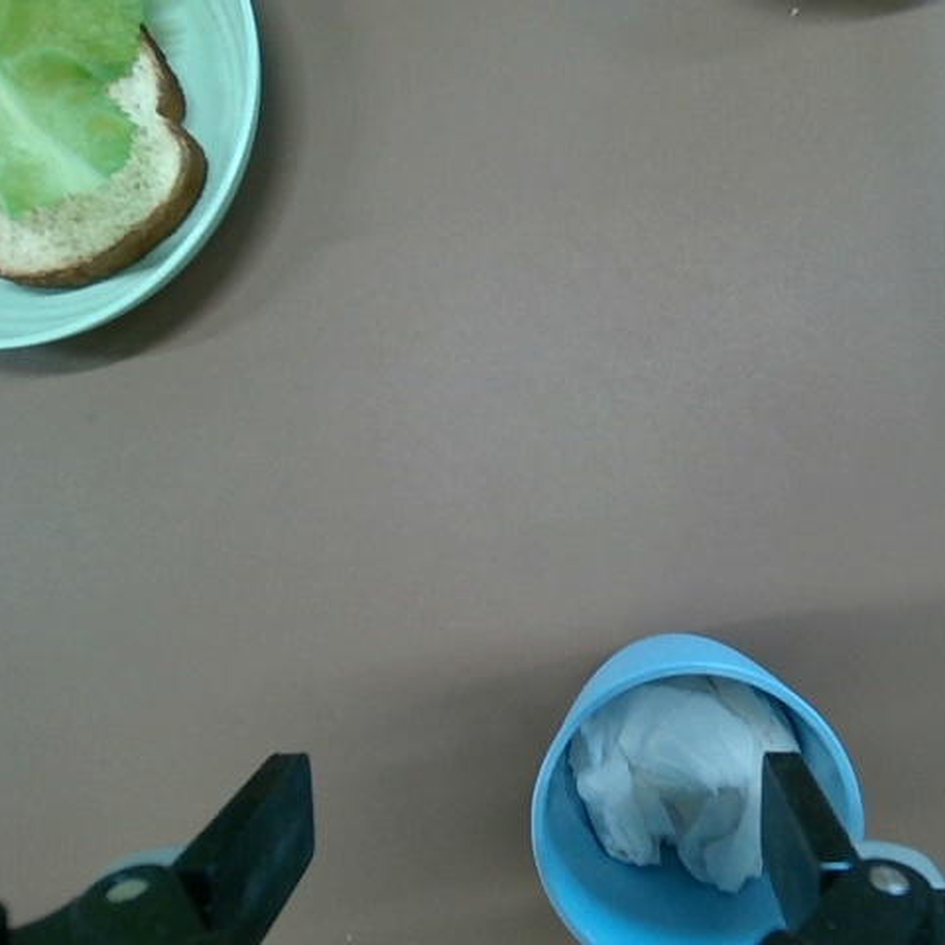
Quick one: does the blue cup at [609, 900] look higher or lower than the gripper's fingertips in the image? Lower.
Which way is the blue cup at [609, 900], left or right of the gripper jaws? Right.
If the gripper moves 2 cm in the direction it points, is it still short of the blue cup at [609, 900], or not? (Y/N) Y.
